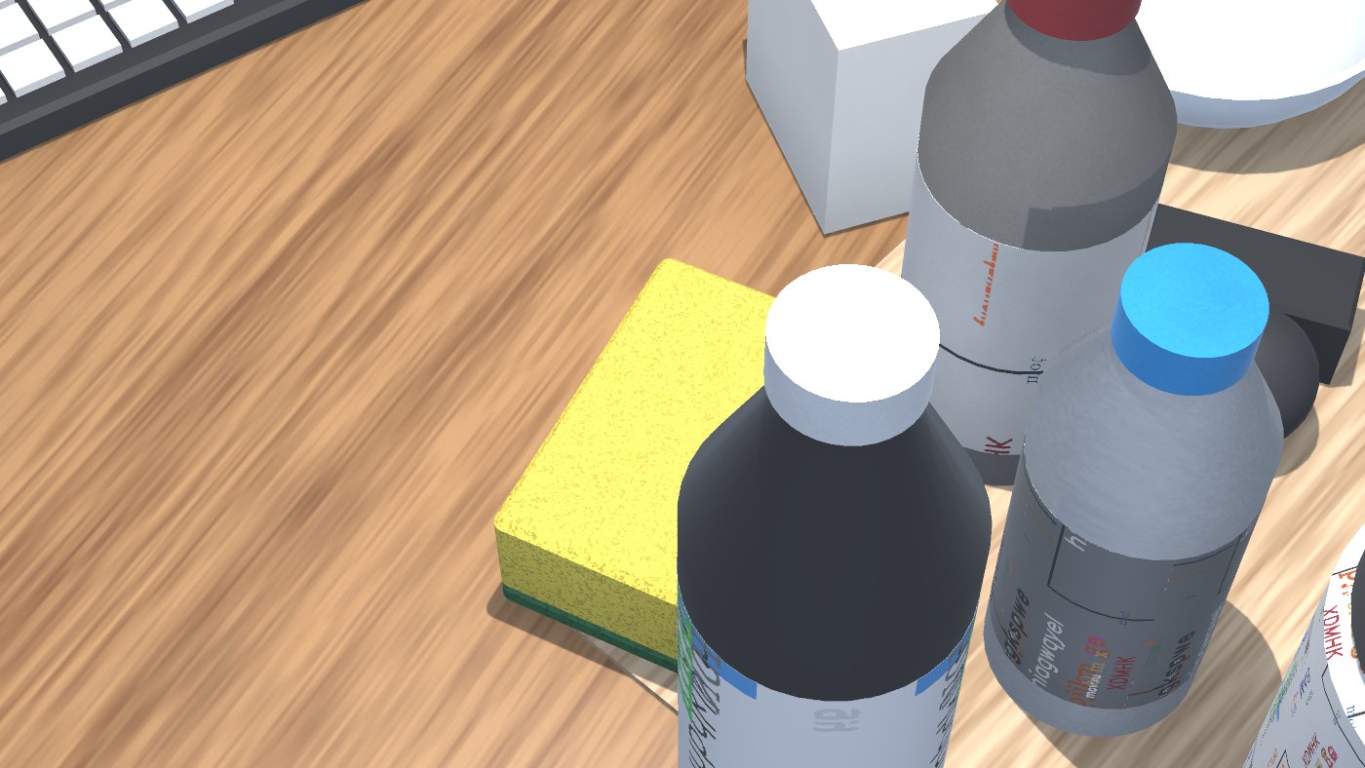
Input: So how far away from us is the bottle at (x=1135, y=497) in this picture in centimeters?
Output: 45.5 cm
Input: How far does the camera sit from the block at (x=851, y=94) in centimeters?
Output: 58.7 cm
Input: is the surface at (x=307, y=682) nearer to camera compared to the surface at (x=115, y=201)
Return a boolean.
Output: True
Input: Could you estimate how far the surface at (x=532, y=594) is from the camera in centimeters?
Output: 54.9 cm
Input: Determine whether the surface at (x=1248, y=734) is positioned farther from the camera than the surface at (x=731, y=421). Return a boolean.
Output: True
